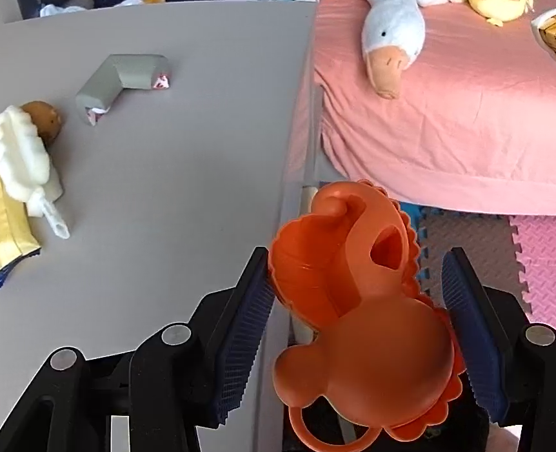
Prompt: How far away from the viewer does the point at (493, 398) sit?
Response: 2.6 inches

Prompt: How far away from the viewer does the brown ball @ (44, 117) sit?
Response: 10.7 inches

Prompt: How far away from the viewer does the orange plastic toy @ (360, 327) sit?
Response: 3.7 inches

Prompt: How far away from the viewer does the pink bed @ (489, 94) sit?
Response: 29.3 inches

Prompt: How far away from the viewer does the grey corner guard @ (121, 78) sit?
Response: 11.2 inches

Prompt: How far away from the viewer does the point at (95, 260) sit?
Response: 8.9 inches

